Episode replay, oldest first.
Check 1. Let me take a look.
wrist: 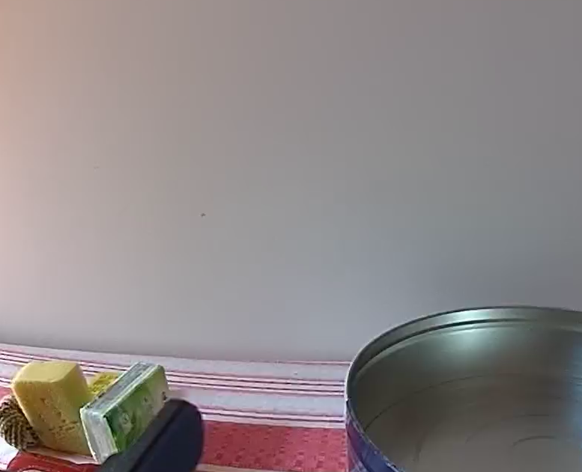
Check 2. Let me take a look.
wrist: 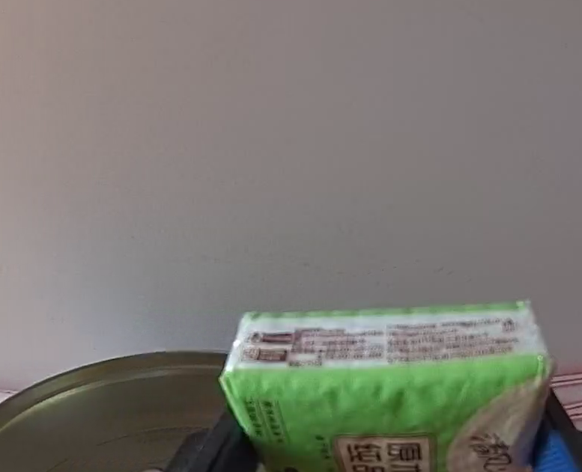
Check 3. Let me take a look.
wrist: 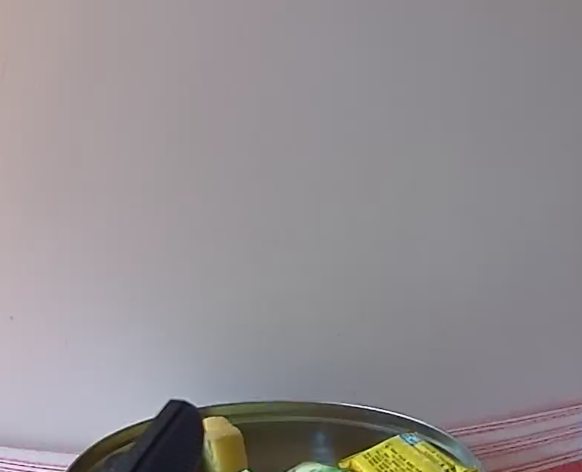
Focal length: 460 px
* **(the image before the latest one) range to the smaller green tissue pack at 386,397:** 80 mm
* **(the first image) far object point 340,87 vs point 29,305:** Point 29,305
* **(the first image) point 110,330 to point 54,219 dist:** 130 mm
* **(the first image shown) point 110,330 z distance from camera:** 454 mm
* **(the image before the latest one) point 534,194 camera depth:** 332 mm
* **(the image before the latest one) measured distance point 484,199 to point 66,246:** 333 mm
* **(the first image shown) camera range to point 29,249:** 456 mm
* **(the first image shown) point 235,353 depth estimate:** 436 mm
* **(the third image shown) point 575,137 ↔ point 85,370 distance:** 576 mm
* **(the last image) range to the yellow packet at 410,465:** 240 mm
